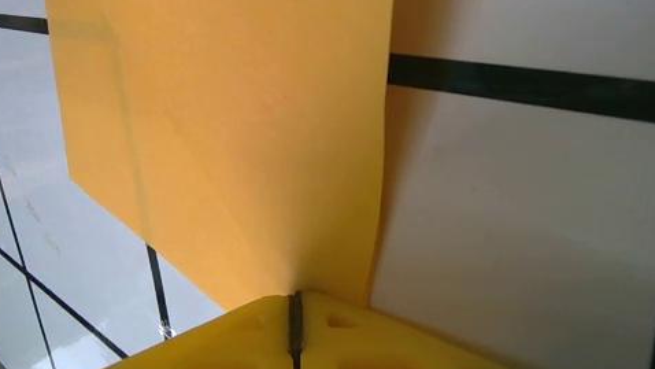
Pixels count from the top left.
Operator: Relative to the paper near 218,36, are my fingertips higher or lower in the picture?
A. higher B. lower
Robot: B. lower
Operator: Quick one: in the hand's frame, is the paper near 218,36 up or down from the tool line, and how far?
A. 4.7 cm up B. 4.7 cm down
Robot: A. 4.7 cm up
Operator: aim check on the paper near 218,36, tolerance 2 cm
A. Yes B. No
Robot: B. No
